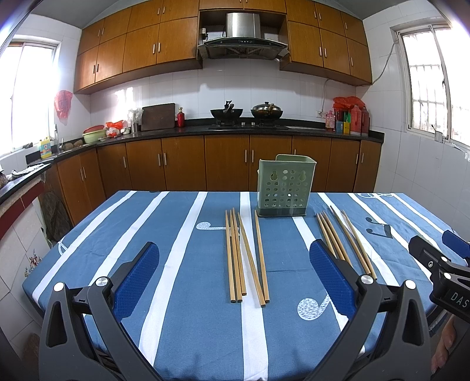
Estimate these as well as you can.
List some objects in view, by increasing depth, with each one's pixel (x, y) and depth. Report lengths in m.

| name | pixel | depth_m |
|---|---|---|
| wooden chopstick | [261, 298] | 0.220 |
| wooden chopstick | [238, 296] | 0.224 |
| wooden cabinet | [112, 158] | 1.454 |
| wooden cabinet | [145, 158] | 1.481 |
| wooden cabinet | [264, 147] | 1.507 |
| wooden cabinet | [184, 160] | 1.512 |
| wooden cabinet | [226, 157] | 1.523 |
| wooden cabinet | [318, 149] | 1.524 |
| wooden cabinet | [344, 154] | 1.547 |
| wooden cabinet | [369, 157] | 1.559 |

